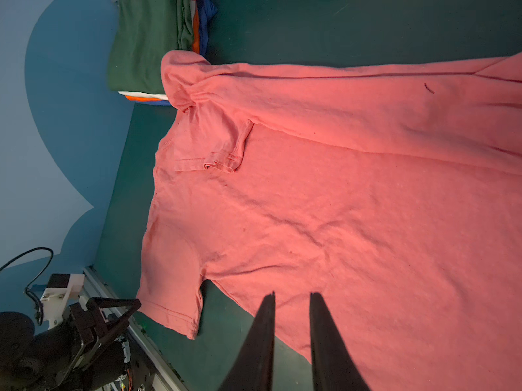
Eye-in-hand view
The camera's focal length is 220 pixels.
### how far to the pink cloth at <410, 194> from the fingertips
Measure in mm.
About 191 mm from the pink cloth at <410, 194>.

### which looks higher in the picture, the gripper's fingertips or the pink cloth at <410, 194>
In the picture, the pink cloth at <410, 194> appears higher than the gripper's fingertips.

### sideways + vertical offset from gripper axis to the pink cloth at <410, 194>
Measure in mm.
It's 130 mm right and 25 mm down.

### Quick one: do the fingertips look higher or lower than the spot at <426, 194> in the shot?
The fingertips are lower in the shot.

